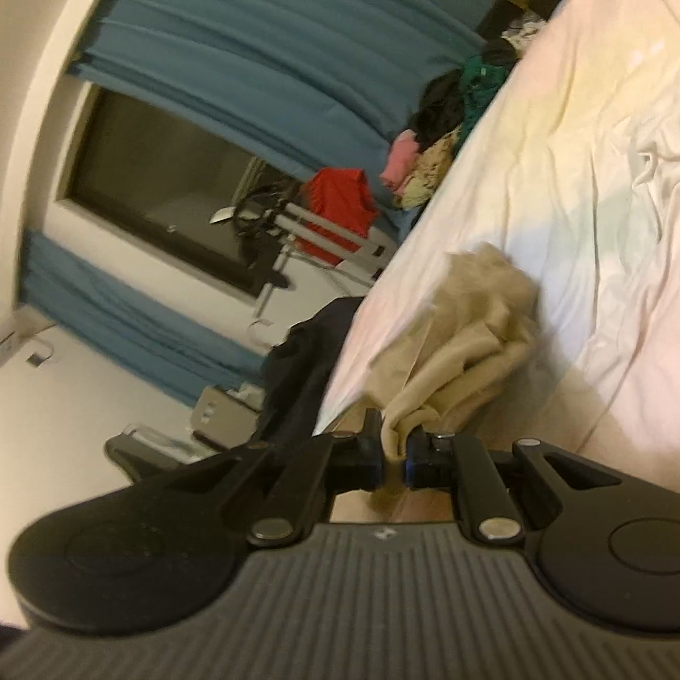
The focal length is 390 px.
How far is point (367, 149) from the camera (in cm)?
147.8
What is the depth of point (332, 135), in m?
1.449
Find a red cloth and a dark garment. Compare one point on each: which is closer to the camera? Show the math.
Red cloth: pixel (338, 194), depth ≈ 130.7 cm
Dark garment: pixel (297, 369), depth ≈ 73.0 cm
Depths: 73.0 < 130.7
Closer: dark garment
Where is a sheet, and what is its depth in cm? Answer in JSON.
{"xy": [629, 166], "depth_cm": 28.5}
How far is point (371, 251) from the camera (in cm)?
143.3
